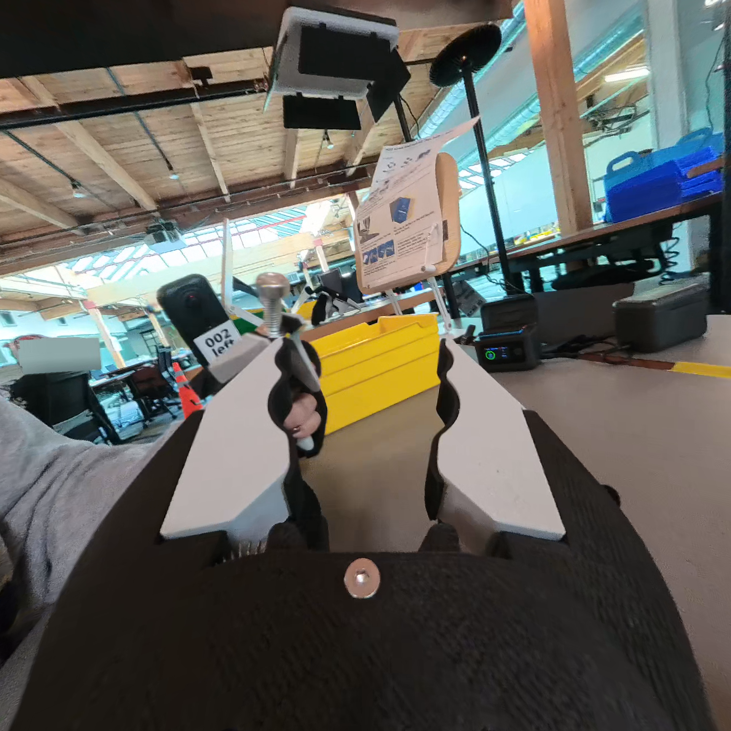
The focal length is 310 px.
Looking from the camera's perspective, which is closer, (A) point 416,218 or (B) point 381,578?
(B) point 381,578

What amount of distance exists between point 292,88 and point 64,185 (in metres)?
5.249

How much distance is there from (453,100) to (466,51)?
245.2 cm

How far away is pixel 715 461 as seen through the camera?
7.46 inches

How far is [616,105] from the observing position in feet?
12.040

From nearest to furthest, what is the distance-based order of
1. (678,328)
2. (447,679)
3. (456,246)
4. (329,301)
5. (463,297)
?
(447,679) < (678,328) < (456,246) < (329,301) < (463,297)

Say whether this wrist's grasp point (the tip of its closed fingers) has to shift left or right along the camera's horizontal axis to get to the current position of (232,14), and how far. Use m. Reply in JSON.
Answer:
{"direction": "left", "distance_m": 0.821}

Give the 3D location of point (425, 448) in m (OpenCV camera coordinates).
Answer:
(0.060, 0.082, 0.304)

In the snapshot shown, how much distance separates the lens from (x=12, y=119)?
2.621 m

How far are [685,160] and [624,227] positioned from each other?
0.937 ft

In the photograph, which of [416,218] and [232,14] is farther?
[232,14]

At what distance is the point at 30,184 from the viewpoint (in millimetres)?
3802

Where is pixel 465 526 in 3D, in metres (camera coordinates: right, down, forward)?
(0.022, 0.036, 0.068)

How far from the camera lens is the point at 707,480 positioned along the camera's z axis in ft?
0.589

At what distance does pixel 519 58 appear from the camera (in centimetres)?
360.3

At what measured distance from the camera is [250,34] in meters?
1.962

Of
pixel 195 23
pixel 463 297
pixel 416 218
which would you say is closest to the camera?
pixel 416 218

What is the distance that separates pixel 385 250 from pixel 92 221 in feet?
20.570

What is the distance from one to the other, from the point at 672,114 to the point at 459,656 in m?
4.344

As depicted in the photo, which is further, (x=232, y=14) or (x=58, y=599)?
(x=232, y=14)

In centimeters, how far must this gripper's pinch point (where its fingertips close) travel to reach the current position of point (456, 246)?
53.8

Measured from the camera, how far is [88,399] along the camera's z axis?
7.720 feet

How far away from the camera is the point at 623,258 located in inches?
84.18

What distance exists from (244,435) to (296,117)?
1.013 meters

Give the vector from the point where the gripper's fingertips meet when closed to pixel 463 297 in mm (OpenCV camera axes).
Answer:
(1164, -801, 3500)

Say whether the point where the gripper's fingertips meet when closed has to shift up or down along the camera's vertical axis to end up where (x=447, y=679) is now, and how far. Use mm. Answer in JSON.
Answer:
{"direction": "down", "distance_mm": 54}

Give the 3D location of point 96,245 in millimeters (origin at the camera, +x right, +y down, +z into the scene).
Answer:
(-4297, -1921, 4906)
